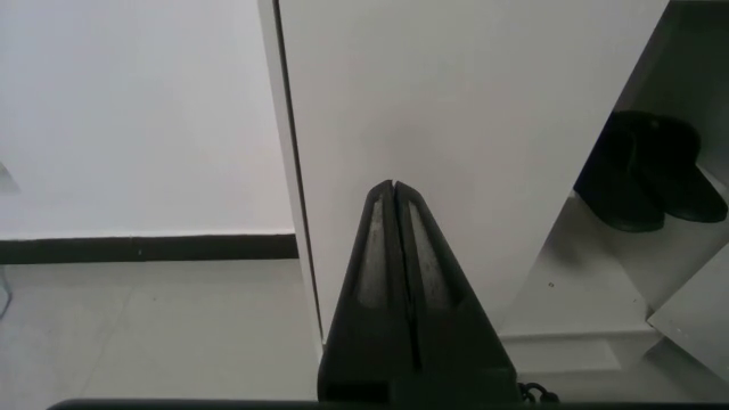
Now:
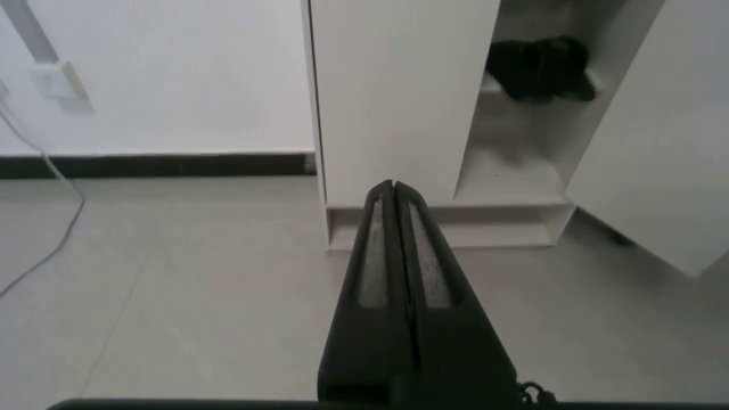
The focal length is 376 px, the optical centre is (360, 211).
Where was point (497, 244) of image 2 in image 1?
[548, 370]
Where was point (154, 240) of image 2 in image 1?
[92, 364]
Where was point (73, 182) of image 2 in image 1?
[0, 270]
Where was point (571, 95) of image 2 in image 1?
[688, 216]
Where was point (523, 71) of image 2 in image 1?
[607, 166]
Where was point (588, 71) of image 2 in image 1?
[700, 162]
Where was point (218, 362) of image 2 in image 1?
out of view
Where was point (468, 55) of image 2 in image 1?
[547, 173]
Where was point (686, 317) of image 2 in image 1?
out of view
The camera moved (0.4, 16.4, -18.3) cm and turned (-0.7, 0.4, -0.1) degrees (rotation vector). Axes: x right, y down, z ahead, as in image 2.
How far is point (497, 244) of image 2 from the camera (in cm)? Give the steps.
Match in image 1: (548, 370)
Lens distortion: small
Corrected for the turn = (548, 370) rotated by (0.7, -0.4, 0.1) degrees = (544, 364)
Parallax in y = 364 − 244 = 120 px
Pixels from centre = 364 − 211 = 153 px
Depth = (focal length × move down − pixels from centre × move ahead) / parallax = (376 × 16.4 − 153 × (-18.3)) / 120 = (6166.4 − (-2799.9)) / 120 = 8966.3 / 120 = 74.7 cm
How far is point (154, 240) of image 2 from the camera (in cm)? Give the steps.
Match in image 1: (92, 364)
Lens distortion: small
Corrected for the turn = (92, 364) rotated by (0.7, -0.4, 0.1) degrees = (89, 359)
Parallax in y = 359 − 240 = 119 px
Pixels from centre = 359 − 211 = 148 px
Depth = (focal length × move down − pixels from centre × move ahead) / parallax = (376 × 16.4 − 148 × (-18.3)) / 119 = (6166.4 − (-2708.4)) / 119 = 8874.8 / 119 = 74.6 cm
